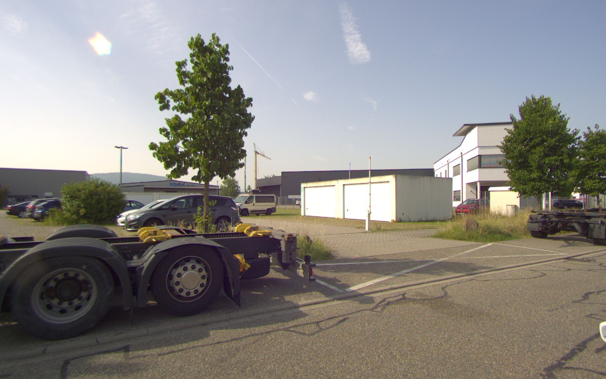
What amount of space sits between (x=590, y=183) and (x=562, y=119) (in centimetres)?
660

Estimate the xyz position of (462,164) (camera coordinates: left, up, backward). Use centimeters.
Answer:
(-2267, 340, -4662)

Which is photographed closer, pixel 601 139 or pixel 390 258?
pixel 390 258

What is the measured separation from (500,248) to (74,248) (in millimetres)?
11016

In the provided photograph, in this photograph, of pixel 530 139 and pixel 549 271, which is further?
pixel 530 139

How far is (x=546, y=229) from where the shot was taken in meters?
13.3

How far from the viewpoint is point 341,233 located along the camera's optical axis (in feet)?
43.7

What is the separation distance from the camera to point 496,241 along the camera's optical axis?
1169cm

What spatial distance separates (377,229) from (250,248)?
10338 millimetres

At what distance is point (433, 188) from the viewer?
77.4ft

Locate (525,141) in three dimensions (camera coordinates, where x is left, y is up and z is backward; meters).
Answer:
(-10.72, 2.22, -15.92)

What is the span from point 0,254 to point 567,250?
13.3 metres

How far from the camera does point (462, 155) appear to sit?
4641 cm

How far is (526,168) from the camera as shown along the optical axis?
16.0 metres

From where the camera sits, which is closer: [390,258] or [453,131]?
[390,258]

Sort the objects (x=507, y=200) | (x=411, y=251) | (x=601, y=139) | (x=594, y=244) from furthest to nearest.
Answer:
(x=507, y=200) → (x=601, y=139) → (x=594, y=244) → (x=411, y=251)

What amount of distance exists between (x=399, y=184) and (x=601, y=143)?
11591mm

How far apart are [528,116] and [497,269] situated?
37.6 ft

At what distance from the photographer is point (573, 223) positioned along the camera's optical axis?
39.1ft

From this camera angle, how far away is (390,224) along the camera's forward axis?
17231 millimetres

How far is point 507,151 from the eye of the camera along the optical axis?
637 inches

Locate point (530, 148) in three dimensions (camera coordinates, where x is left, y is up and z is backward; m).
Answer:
(-10.65, 1.84, -15.44)

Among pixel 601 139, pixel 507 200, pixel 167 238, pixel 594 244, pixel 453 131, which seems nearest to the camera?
pixel 167 238
